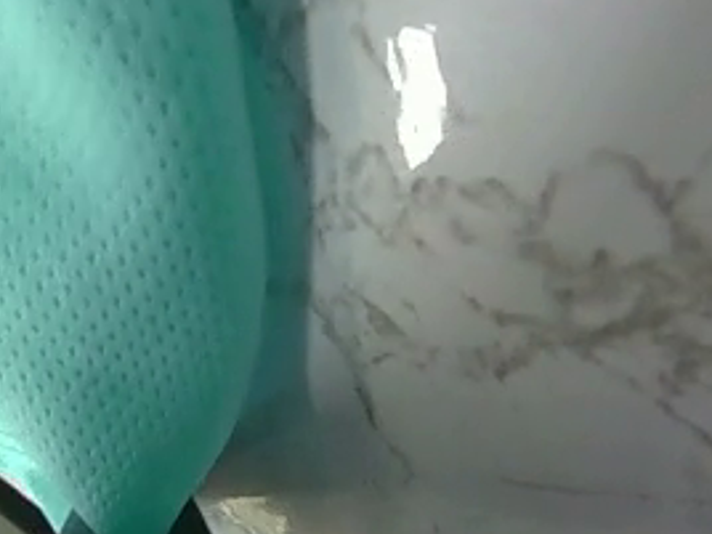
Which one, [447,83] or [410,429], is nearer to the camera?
[447,83]

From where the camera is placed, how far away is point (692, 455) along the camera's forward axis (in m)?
0.068

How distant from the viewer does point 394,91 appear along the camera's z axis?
62 millimetres

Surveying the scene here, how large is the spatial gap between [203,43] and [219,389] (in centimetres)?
3.6

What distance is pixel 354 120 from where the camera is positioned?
0.217 ft

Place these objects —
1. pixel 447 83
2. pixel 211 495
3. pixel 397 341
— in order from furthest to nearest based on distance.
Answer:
pixel 211 495 → pixel 397 341 → pixel 447 83

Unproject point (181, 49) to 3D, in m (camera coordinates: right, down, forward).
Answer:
(-0.011, -0.014, 0.067)

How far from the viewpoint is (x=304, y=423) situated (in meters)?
0.102

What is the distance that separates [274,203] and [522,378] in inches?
0.86

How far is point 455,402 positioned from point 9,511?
0.228 meters

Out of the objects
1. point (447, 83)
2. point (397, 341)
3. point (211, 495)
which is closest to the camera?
point (447, 83)

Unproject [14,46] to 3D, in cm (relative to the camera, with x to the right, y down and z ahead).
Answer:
(-2.4, -1.6, 7.2)

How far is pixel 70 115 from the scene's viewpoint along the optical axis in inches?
2.92

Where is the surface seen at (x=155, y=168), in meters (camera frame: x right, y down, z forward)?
(-0.014, -0.007, 0.074)

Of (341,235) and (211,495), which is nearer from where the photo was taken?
(341,235)

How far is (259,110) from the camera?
0.235ft

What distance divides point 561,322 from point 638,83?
0.019 m

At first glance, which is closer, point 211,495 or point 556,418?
point 556,418

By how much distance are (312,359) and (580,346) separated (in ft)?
0.099

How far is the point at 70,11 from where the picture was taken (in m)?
0.067

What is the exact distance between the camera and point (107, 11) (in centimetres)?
6.6

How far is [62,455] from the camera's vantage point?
0.099 metres
